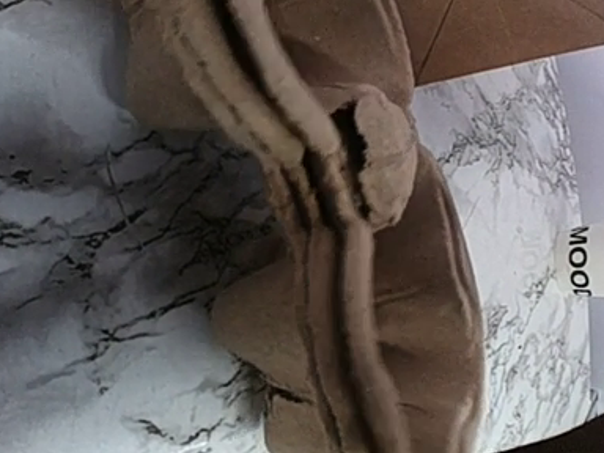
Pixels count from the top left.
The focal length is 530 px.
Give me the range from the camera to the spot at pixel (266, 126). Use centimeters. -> 9.9 centimeters
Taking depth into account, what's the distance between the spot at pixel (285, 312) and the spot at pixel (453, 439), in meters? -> 0.076 meters
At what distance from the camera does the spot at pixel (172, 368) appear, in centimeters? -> 14.8 centimeters
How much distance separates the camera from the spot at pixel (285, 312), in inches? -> 5.1 inches
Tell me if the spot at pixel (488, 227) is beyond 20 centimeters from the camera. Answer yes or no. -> yes
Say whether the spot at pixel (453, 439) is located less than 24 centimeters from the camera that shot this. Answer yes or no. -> yes
